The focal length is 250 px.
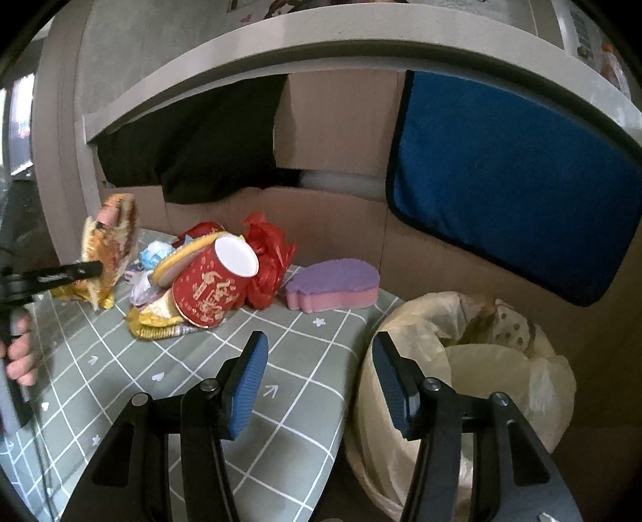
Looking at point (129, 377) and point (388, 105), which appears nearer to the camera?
point (129, 377)

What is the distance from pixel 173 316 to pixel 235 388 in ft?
0.627

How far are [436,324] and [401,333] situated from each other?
5.8 centimetres

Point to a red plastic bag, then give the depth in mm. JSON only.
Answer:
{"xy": [269, 261], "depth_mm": 254}

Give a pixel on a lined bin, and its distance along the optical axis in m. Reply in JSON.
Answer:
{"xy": [478, 361], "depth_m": 0.174}

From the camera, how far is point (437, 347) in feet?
0.679

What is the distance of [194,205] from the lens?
0.391 meters

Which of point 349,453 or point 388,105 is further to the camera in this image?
point 388,105

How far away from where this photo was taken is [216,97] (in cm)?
25.8

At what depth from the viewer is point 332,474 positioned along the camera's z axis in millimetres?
162

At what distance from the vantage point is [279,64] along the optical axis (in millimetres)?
223

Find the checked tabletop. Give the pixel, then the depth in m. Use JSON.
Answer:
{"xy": [305, 361], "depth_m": 0.214}

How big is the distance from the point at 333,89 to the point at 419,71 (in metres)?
0.097

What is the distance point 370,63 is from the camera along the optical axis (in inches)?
7.52

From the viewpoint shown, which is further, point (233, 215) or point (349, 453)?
point (233, 215)

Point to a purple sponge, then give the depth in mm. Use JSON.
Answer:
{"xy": [337, 283], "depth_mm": 271}

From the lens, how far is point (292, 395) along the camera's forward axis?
0.599ft

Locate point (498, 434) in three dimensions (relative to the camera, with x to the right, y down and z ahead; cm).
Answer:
(5.3, 4.8, 4.6)

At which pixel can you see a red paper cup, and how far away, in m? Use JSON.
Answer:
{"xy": [213, 285], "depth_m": 0.203}

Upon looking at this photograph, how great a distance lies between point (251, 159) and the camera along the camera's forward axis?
11.01 inches

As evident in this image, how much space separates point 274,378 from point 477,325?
231mm

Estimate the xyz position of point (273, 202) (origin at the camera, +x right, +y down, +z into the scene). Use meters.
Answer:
(-0.063, -0.094, 0.325)
